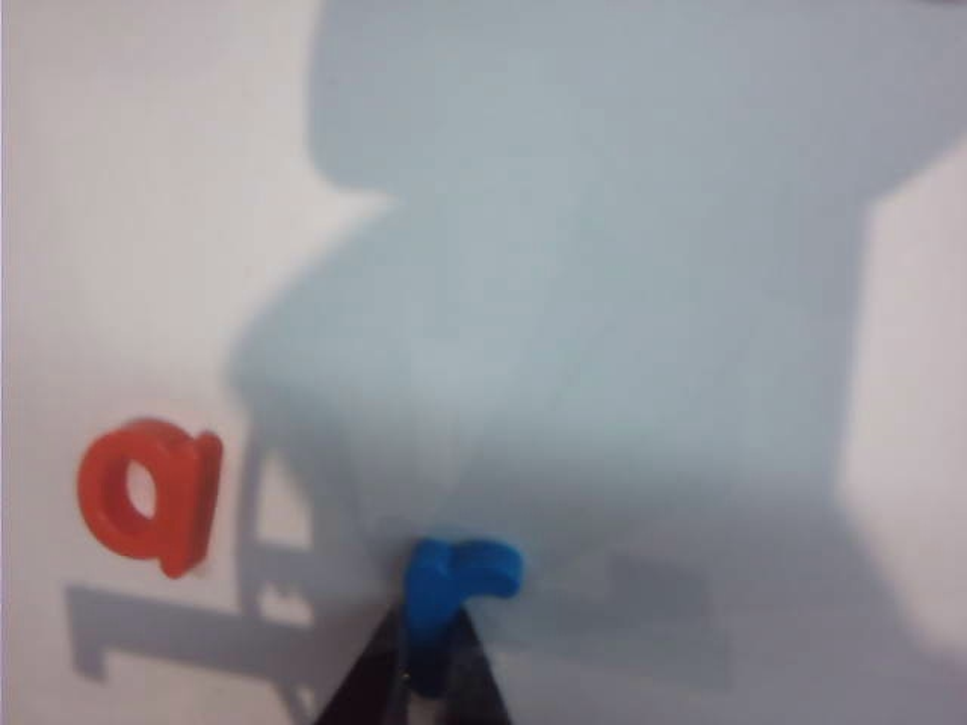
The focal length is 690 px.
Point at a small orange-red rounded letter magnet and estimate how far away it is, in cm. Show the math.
Location: (183, 464)
Edges: (133, 556), (160, 419)
Apparent span = sqrt((160 - 133)**2 + (556 - 419)**2) = 140 px
Physical span ~ 2.2 cm
Depth = focal length * physical span / apparent span = 690 * 2.2 / 140 = 10.8 cm
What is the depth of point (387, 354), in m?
0.10
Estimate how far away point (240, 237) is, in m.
0.10
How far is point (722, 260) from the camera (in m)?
0.09
